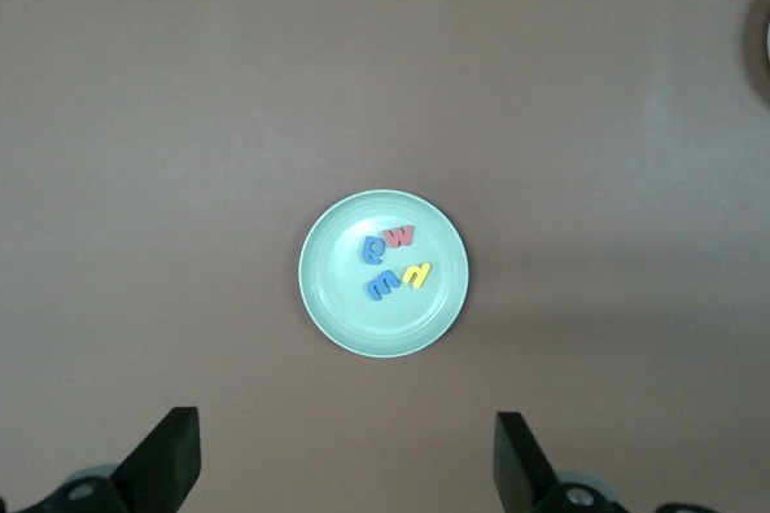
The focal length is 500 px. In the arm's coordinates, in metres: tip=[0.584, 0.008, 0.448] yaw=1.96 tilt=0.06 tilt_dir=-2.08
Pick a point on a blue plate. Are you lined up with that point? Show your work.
Blue plate: pixel (383, 267)
Going straight down, the gripper lands at: (385, 281)
Offset right in the image ≈ -0.003 m
Offset up in the image ≈ 0.017 m
Image right, in the arm's axes = (cos(yaw), sin(yaw)) = (cos(1.96), sin(1.96)) = (-0.379, 0.925)
Image up, in the arm's axes = (-sin(yaw), cos(yaw)) = (-0.925, -0.379)
Move = offset right * image right + offset up * image up = -0.003 * (-0.379, 0.925) + 0.017 * (-0.925, -0.379) = (-0.015, -0.009) m
New position = tip + move = (0.584, 0.008) + (-0.015, -0.009) = (0.569, -0.001) m
Length of the move = sqrt((-0.015)^2 + (-0.009)^2) = 0.017 m
Lined up (within 0.02 m)? 0.017 < 0.02, so yes
